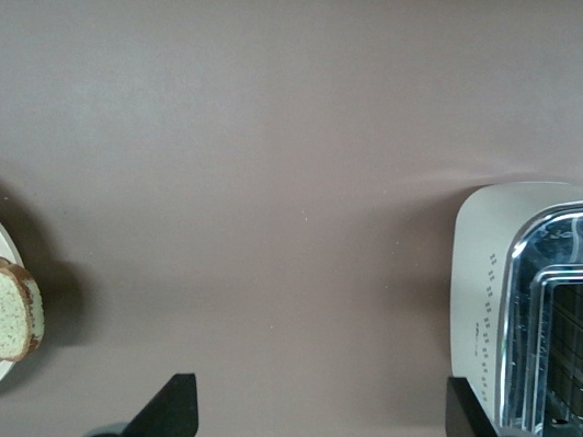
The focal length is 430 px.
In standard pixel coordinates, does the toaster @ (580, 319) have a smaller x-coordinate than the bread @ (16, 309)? No
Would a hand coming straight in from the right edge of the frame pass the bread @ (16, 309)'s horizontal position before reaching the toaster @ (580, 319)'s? No
